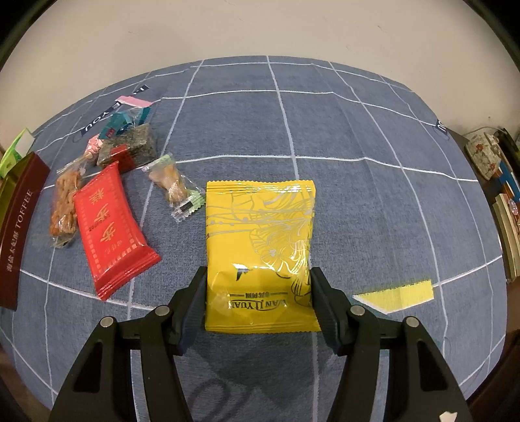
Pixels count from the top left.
> Is the red packet @ <118, 252> to the right of the yellow foil snack packet @ <259, 224> or to the left of it, in the image?
left
> Is the yellow foil snack packet @ <259, 224> narrow enough to fit between fingers that open to 8 centimeters? (Y/N)
Y
> The blue checked cloth @ <403, 213> is the target. Which way does the yellow foil snack packet @ <259, 224> have to move in the image to reach it, right or left?
right
